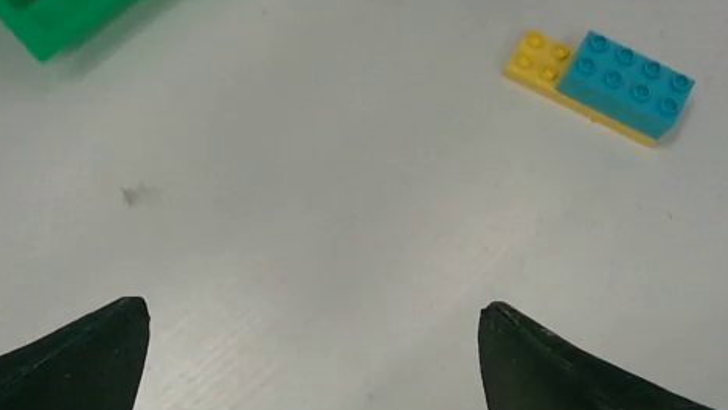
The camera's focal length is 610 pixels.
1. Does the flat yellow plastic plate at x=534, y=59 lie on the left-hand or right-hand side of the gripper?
Right!
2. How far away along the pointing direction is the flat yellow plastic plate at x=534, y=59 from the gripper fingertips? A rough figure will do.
About 9 inches, forward only.
